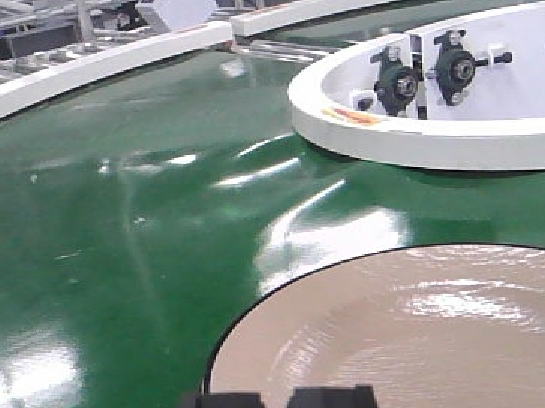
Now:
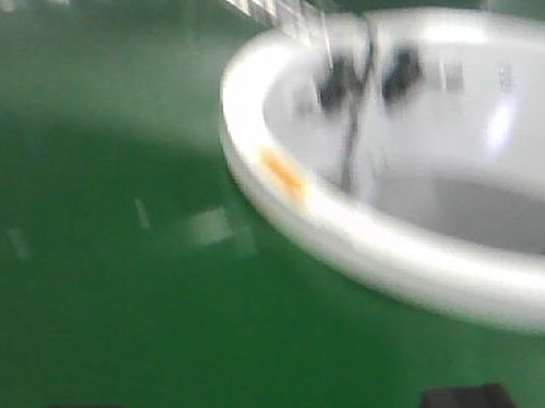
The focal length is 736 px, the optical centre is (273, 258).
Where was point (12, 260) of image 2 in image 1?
[130, 224]
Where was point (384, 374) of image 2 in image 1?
[480, 212]
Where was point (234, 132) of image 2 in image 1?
[299, 104]
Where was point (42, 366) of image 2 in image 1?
[168, 272]
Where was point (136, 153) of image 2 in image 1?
[221, 147]
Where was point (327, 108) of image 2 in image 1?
[388, 103]
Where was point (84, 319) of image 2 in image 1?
[198, 240]
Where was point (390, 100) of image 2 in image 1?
[446, 88]
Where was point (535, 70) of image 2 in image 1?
out of view
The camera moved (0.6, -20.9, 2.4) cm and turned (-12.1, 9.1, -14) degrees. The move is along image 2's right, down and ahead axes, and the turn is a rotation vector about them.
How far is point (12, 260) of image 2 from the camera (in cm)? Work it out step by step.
Same point in image 1: (130, 224)
Lens distortion: small
Without the rotation = (130, 224) rotated by (12.1, -9.1, 14) degrees = (30, 8)
Shift in y = 8 - 260 = -252 px
Pixels from centre = 8 - 258 = -250 px
Depth = (focal length × move down - pixels from centre × move ahead) / shift = (736 × (-20.9) - (-250) × 2.4) / (-252) = (-15382.4 - (-600)) / (-252) = -14782.4 / (-252) = 58.7 cm
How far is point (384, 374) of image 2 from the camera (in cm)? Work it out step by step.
Same point in image 1: (480, 212)
Lens distortion: small
Without the rotation = (480, 212) rotated by (12.1, -9.1, 14) degrees = (387, 95)
Shift in y = 95 - 374 = -279 px
Pixels from centre = 95 - 258 = -163 px
Depth = (focal length × move down - pixels from centre × move ahead) / shift = (736 × (-20.9) - (-163) × 2.4) / (-279) = (-15382.4 - (-391.2)) / (-279) = -14991.2 / (-279) = 53.7 cm
